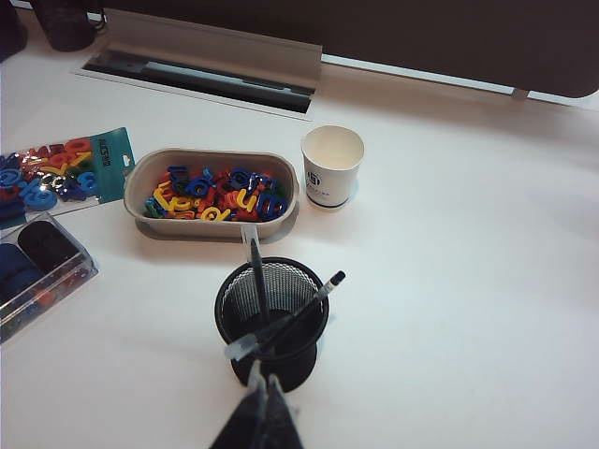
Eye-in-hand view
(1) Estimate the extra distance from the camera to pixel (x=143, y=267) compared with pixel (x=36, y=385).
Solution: 3.1 inches.
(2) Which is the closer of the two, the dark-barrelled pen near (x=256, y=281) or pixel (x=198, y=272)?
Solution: The dark-barrelled pen near (x=256, y=281).
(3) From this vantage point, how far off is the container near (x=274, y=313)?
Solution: 15.9 inches.
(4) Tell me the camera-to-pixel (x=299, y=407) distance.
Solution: 15.2 inches.
